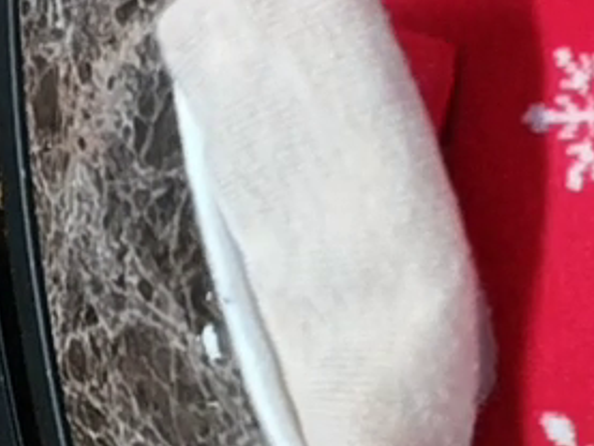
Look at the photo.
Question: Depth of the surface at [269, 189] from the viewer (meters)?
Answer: I'd say 0.068 m.

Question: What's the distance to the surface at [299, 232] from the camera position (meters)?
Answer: Depth: 0.068 m.

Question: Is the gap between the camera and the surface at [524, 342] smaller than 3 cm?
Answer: no

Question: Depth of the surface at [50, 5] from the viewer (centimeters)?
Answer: I'd estimate 12.7 cm.

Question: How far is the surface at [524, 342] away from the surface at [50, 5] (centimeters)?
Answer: Looks like 10.3 cm.

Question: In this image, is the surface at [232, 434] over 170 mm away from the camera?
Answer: no

